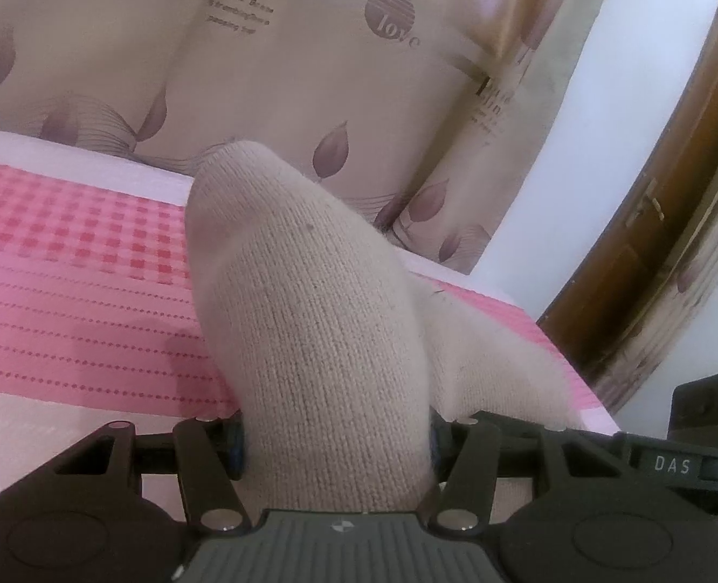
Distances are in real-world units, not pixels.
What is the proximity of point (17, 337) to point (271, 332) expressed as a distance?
0.647 feet

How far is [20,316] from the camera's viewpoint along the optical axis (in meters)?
0.189

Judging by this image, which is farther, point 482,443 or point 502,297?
point 502,297

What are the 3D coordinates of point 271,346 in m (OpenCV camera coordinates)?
(-0.022, 0.014, 0.100)

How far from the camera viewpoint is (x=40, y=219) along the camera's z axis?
0.894 ft

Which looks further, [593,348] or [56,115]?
[593,348]

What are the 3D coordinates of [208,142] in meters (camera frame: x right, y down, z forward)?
(-0.201, -0.203, 0.498)

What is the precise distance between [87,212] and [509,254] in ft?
2.670

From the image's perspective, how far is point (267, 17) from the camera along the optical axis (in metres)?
0.420

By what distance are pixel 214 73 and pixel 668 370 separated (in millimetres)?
1762

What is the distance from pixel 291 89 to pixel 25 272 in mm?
413

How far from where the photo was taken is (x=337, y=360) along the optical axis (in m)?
0.097

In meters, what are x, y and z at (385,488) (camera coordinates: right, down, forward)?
(0.006, 0.046, 0.087)

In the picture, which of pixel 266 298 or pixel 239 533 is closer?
pixel 239 533

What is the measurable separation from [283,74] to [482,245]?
1.713 ft

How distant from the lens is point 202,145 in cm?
49.5

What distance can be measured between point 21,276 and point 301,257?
0.808ft

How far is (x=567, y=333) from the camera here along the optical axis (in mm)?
1200

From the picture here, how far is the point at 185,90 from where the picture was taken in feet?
1.423

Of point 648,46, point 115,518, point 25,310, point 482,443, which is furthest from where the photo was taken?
point 648,46

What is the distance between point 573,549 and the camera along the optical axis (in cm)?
4.8

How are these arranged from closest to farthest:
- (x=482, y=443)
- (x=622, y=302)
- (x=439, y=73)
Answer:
1. (x=482, y=443)
2. (x=439, y=73)
3. (x=622, y=302)

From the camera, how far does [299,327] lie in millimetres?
100
